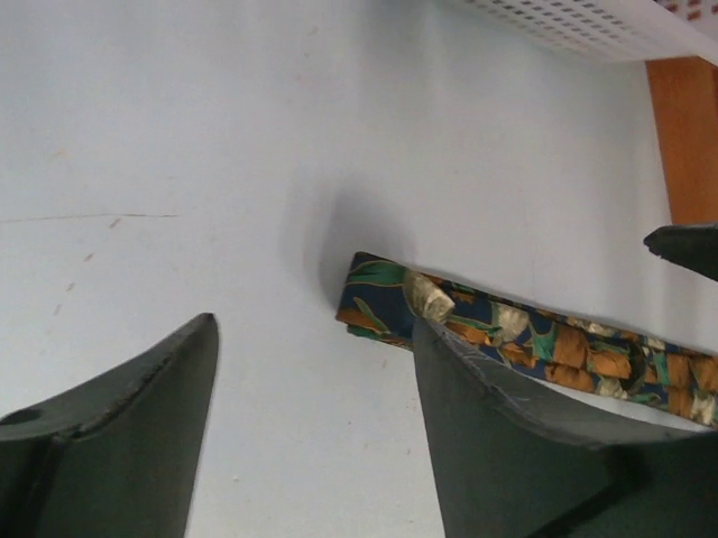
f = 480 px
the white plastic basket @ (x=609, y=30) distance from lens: 31.1 cm.
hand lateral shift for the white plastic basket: Right by 19.2 cm.
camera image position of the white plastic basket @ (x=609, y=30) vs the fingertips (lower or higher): Higher.
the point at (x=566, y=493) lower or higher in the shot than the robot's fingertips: Lower.
